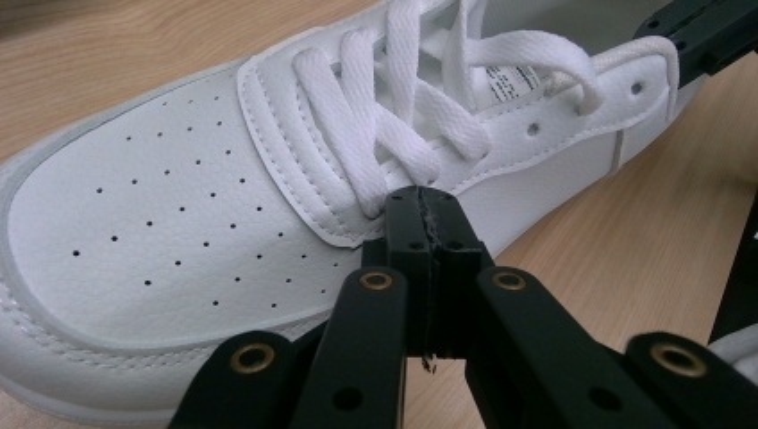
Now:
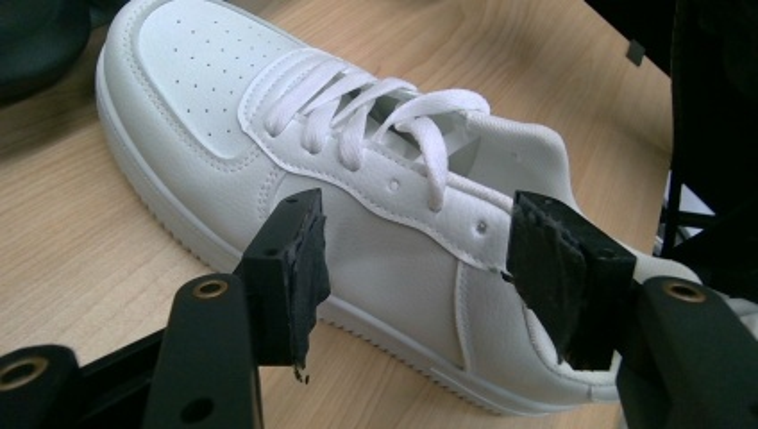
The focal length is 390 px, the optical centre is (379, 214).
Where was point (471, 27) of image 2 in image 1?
out of view
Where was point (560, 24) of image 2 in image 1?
out of view
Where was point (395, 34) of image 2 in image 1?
out of view
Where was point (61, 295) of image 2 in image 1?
out of view
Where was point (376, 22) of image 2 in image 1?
out of view
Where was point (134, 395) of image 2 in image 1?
on the gripper
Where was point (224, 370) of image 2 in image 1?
on the gripper
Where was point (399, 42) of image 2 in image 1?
out of view
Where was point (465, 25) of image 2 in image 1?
out of view
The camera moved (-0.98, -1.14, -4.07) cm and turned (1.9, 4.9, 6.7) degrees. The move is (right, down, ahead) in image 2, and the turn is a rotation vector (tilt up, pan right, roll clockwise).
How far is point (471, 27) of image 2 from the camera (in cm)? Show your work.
Same point in image 1: out of view, so can't triangulate
Depth by eye: about 34.3 cm
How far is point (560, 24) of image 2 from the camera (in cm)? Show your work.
Same point in image 1: out of view, so can't triangulate
Depth by eye: about 41.5 cm
